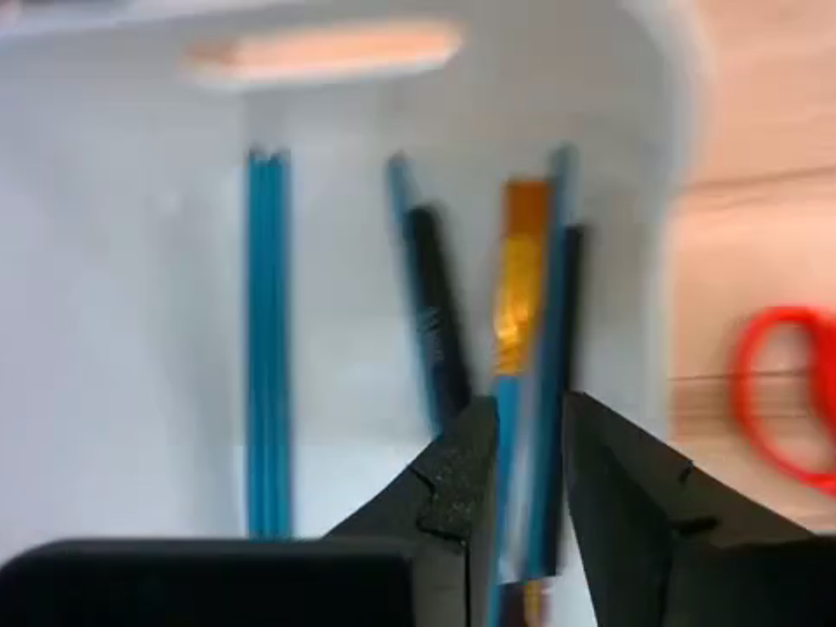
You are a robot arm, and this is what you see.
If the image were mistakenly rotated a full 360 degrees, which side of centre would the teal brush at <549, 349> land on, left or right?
right
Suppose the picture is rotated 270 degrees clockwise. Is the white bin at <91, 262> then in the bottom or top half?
bottom
